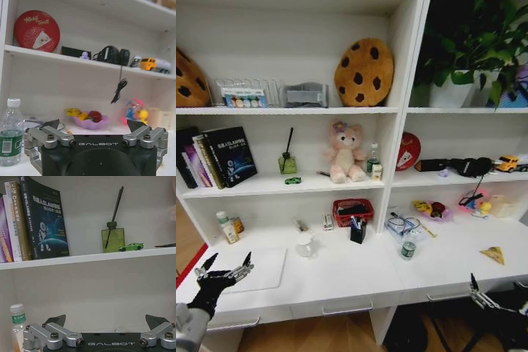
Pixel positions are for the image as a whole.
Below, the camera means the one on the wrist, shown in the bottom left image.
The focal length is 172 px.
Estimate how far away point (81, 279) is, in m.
0.740
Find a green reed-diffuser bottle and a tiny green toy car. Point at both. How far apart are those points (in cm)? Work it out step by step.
Green reed-diffuser bottle: pixel (113, 238), depth ≈ 67.4 cm
Tiny green toy car: pixel (131, 247), depth ≈ 54.4 cm
Gap across the image ≈ 7.4 cm
Depth gap = 67.4 − 54.4 = 13.0 cm
Total distance = √(gap across the image² + depth gap²) = √(7.4² + 13.0²) = 15.0 cm
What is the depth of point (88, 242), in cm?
71.2
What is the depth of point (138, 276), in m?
0.734
